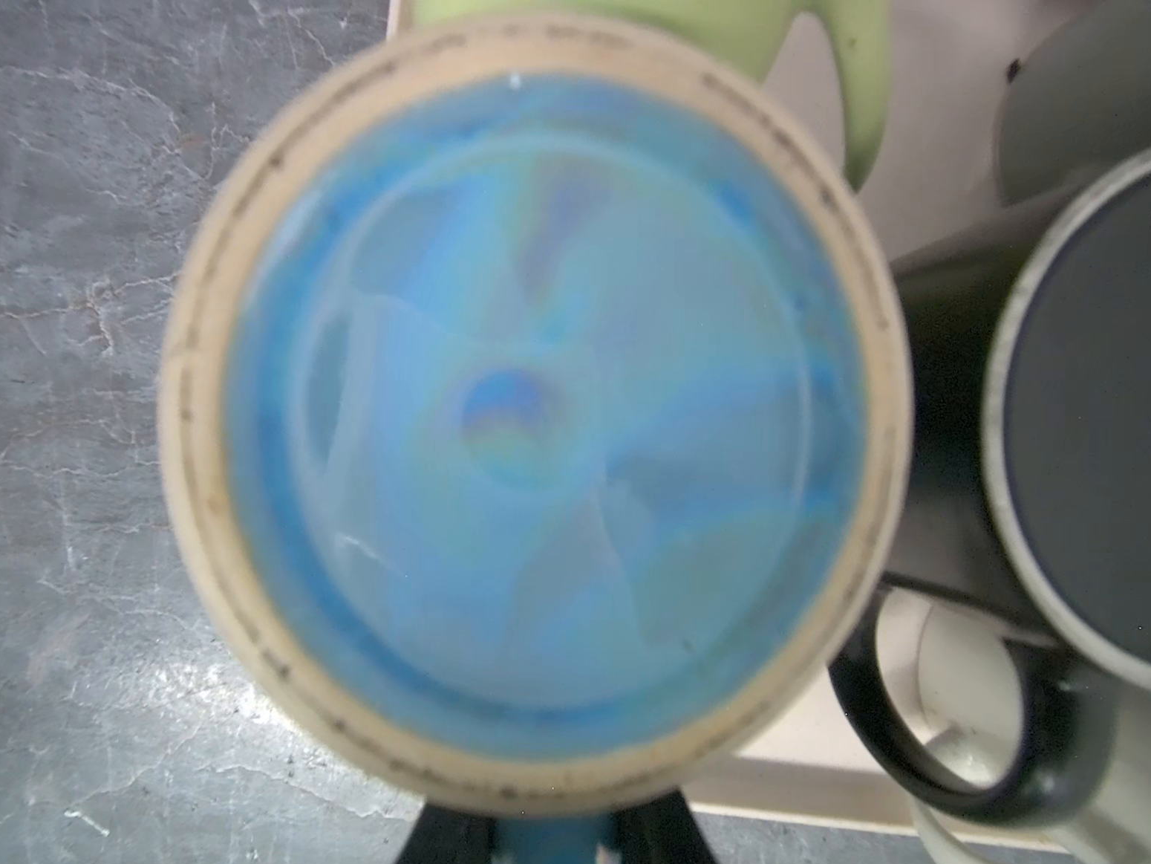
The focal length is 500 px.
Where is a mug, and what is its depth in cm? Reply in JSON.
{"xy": [1093, 518], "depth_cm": 7.4}
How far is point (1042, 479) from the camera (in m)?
0.07
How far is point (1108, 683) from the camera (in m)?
0.09
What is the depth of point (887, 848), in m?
0.18
